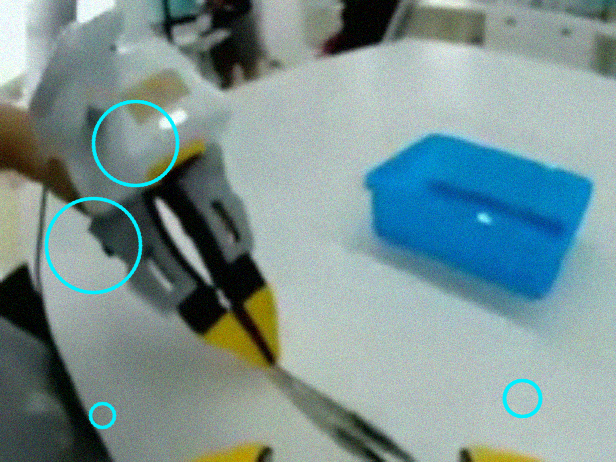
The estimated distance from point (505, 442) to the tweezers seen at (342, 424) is 3.7 inches.
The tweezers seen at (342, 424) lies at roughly 8.3 inches from the camera.
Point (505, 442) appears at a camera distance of 7.2 inches.
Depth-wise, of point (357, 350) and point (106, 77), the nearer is point (106, 77).
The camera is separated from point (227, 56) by 96.2 inches.
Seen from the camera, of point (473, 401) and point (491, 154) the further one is point (491, 154).
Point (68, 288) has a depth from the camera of 13.9 inches.
